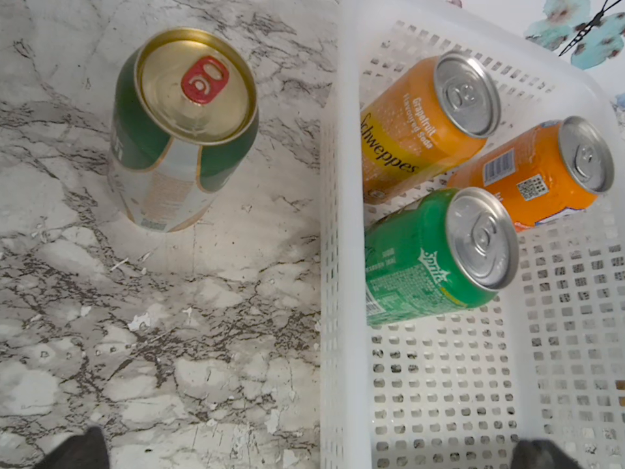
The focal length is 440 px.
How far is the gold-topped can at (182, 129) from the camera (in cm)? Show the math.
Real size ≈ 6.1 cm
Edge pixels: (113, 124), (254, 136)
Size in pixels = √((254 - 113)² + (136 - 124)²) = 142 px
Depth = focal length · real size / size in pixels = 440 · 6.1 / 142 = 18.9 cm
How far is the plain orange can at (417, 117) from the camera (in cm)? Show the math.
Real size ≈ 6.1 cm
Edge pixels: (398, 79), (444, 172)
Size in pixels = √((444 - 398)² + (172 - 79)²) = 104 px
Depth = focal length · real size / size in pixels = 440 · 6.1 / 104 = 25.8 cm
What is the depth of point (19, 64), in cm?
27.0
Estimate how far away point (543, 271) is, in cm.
37.3
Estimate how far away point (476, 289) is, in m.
0.223
